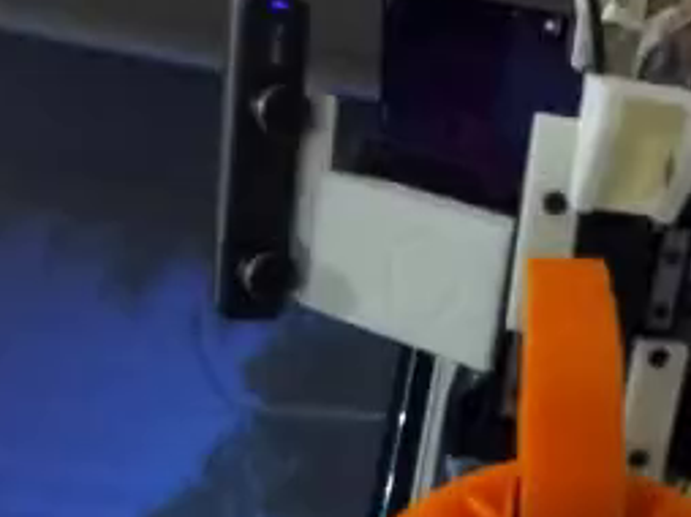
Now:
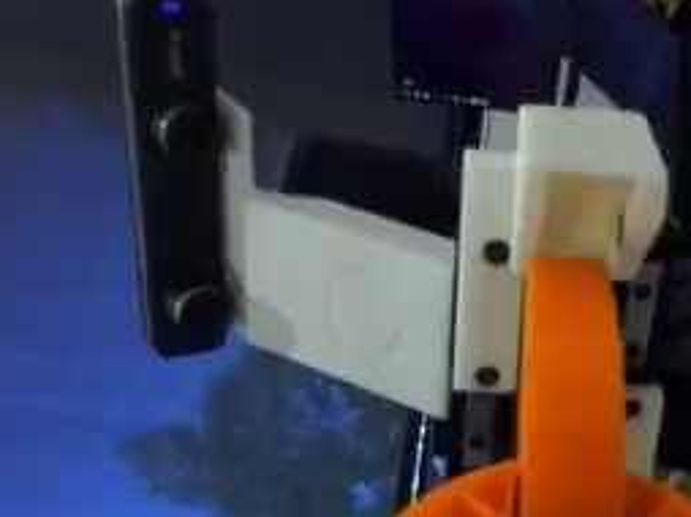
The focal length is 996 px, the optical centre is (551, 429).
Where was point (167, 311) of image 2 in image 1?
[239, 276]
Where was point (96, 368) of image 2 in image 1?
[51, 469]
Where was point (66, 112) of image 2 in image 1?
[48, 222]
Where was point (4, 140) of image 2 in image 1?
out of view
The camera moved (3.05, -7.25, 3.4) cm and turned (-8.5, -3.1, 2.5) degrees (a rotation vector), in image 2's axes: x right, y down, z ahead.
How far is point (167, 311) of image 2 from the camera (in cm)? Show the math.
Same point in image 1: (239, 276)
Lens distortion: small
With the camera's turn undone = (239, 276) rotated by (8.5, 3.1, -2.5) degrees = (278, 137)
Parallax in y = 137 − 311 = -174 px
Pixels from centre = 137 − 429 = -292 px
Depth = (focal length × move down − pixels from centre × move ahead) ÷ parallax = (996 × (-7.25) − (-292) × 3.4) ÷ (-174) = (-7221 − (-992.8)) ÷ (-174) = -6228.2 ÷ (-174) = 35.8 cm
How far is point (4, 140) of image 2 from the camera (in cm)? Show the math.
Same point in image 1: out of view, so can't triangulate
Depth by eye ≈ 270.7 cm
